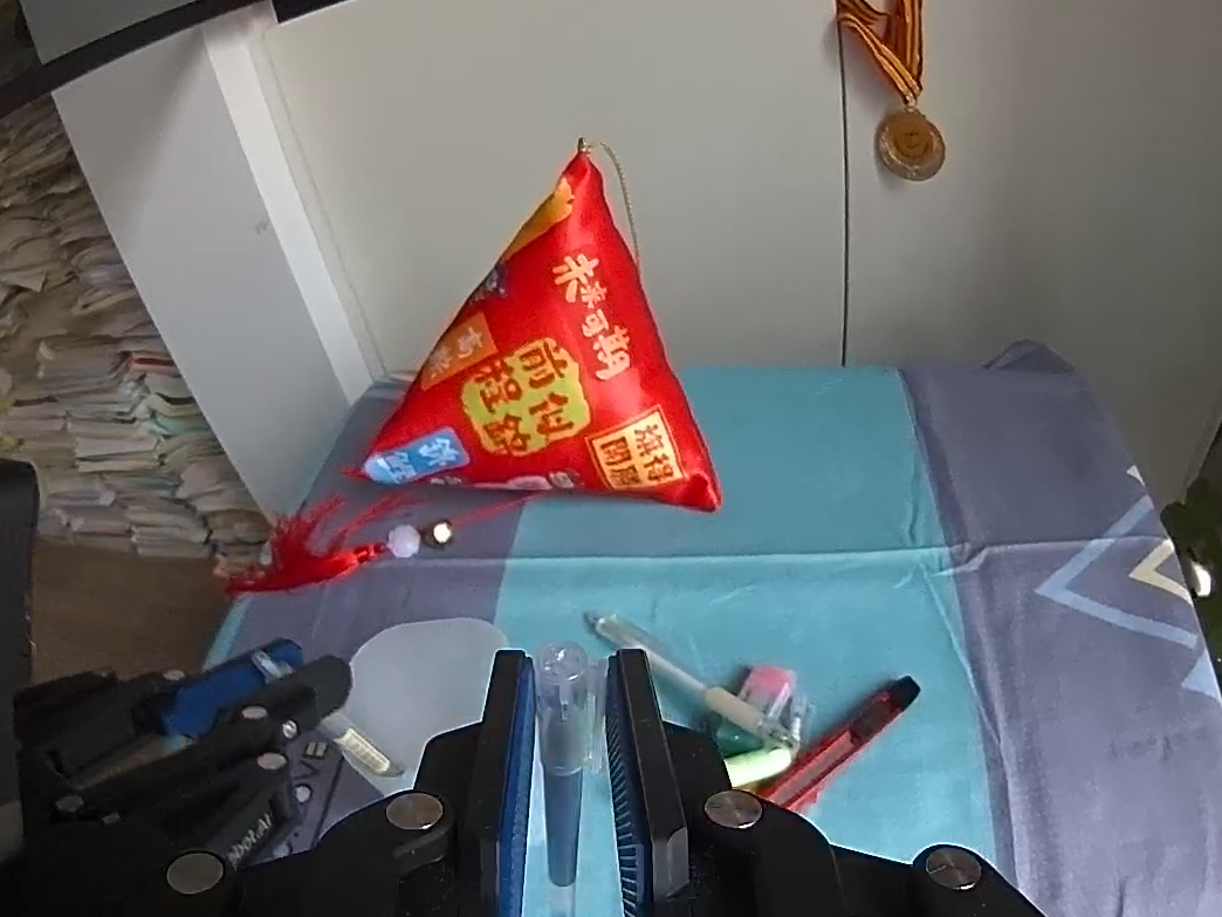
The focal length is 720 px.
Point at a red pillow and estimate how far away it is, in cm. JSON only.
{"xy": [550, 384], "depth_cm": 37.4}
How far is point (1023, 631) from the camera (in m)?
0.315
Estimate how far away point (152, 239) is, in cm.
67.2
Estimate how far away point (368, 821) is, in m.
0.075
